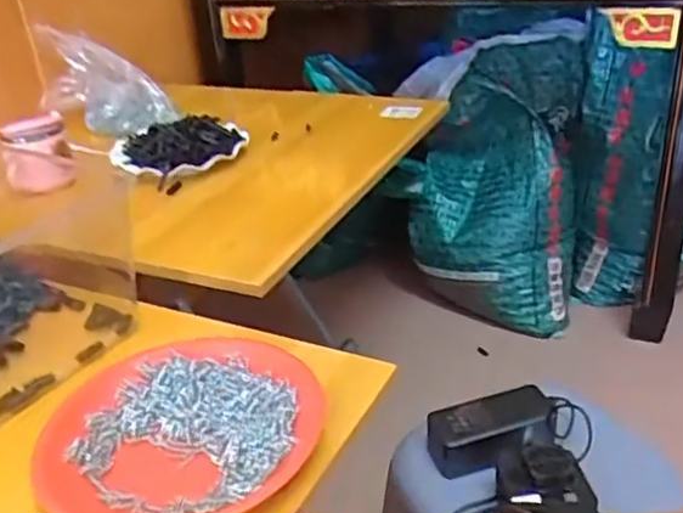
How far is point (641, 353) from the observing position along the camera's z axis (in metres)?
1.59

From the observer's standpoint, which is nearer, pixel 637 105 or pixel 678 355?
pixel 637 105

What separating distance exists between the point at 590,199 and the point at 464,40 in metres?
0.42

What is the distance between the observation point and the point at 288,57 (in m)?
1.38

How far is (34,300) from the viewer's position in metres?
0.69

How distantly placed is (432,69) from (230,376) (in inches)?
40.64

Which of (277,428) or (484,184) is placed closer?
(277,428)

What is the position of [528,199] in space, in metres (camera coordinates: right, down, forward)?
(0.375, -0.114, 1.403)

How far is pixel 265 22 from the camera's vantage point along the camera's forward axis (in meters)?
1.33

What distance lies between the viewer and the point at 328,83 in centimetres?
141.8

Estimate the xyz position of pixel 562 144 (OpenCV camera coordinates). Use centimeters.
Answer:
(46.1, -23.5, 145.7)

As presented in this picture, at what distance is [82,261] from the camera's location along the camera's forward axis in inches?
29.71

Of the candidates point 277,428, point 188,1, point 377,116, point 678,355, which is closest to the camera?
point 277,428

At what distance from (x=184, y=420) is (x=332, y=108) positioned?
809mm

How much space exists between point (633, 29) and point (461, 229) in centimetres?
48.6

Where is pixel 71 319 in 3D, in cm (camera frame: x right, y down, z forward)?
(-25.3, 5.9, 66.5)

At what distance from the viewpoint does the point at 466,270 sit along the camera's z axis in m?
1.43

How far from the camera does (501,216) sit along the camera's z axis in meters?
1.40

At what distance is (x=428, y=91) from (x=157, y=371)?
108.3cm

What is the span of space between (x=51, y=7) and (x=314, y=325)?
0.75m

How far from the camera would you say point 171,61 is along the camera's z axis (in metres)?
1.44

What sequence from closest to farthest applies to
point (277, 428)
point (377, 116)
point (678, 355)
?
point (277, 428)
point (377, 116)
point (678, 355)
